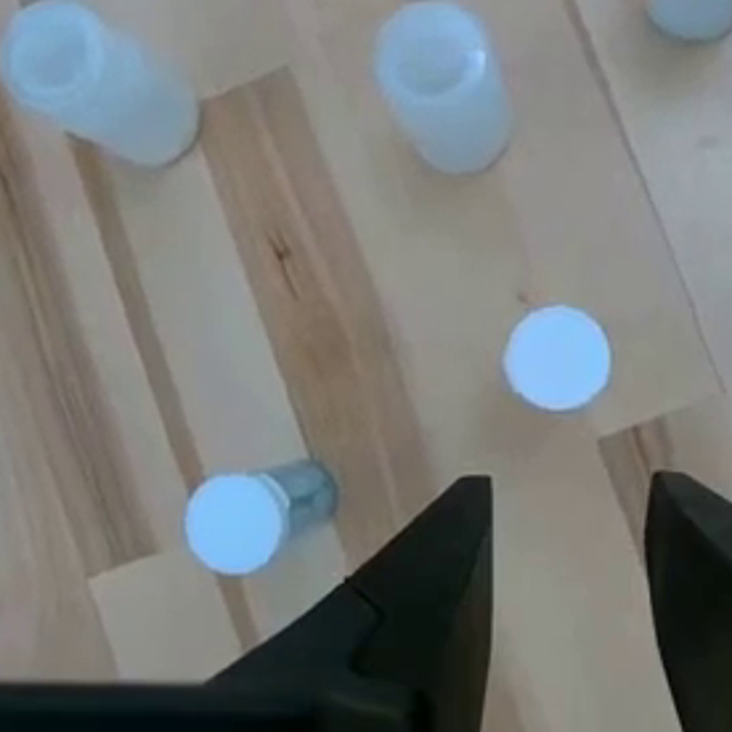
(1) Determine whether the small bottle located at x=75, y=70 is narrower than 6 centimetres.
Solution: Yes
(2) From end to end, how long is the small bottle located at x=75, y=70? Answer in centimetres. Digits only.
Solution: 6.2
